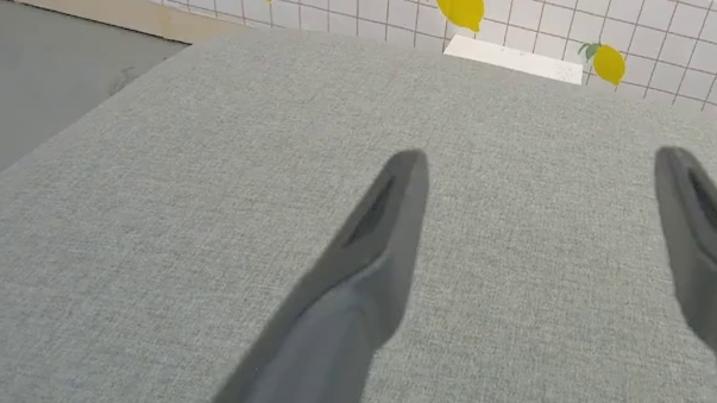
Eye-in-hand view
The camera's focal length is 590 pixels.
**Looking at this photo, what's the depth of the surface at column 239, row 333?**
0.246 m

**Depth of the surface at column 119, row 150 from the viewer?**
0.345 m

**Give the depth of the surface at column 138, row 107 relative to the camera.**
0.381 m

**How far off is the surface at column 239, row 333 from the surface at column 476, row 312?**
0.091 m

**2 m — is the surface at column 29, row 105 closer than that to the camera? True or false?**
true

